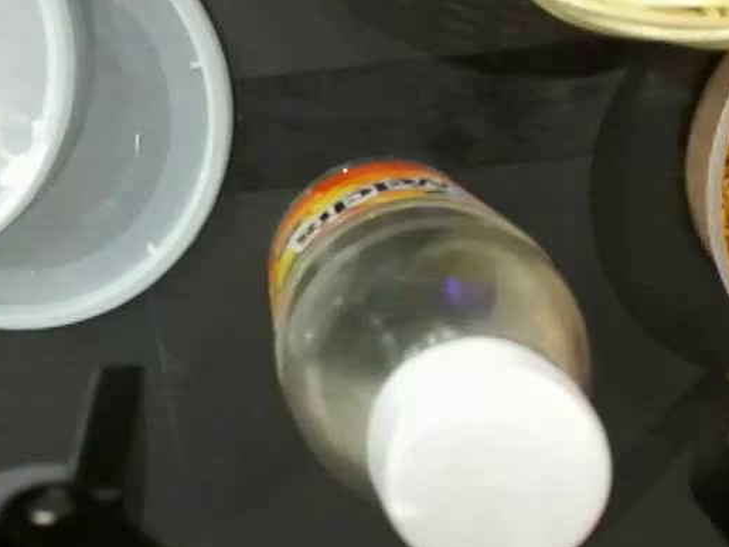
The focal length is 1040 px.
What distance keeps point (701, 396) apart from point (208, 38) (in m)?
0.17

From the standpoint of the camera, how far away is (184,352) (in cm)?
29.7

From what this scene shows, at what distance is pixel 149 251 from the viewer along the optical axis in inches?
11.20

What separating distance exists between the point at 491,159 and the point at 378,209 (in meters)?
0.09

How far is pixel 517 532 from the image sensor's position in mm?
138

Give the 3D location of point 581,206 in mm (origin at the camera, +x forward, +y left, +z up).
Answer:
(296, -59, 18)

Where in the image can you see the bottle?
(377, 308)

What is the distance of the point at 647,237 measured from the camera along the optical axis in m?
0.30

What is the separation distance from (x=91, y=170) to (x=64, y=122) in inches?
0.70

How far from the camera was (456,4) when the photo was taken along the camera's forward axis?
28.0 cm

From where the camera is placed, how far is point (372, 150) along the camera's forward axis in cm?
28.8

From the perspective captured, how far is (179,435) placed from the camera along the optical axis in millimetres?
303

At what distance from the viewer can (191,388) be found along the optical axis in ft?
0.98

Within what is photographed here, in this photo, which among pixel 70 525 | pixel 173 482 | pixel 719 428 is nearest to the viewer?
pixel 70 525

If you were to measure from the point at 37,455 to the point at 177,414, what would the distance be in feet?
0.15

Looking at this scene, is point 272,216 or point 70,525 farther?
point 272,216

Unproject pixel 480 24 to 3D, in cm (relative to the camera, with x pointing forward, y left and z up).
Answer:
(28.2, -3.0, 6.6)
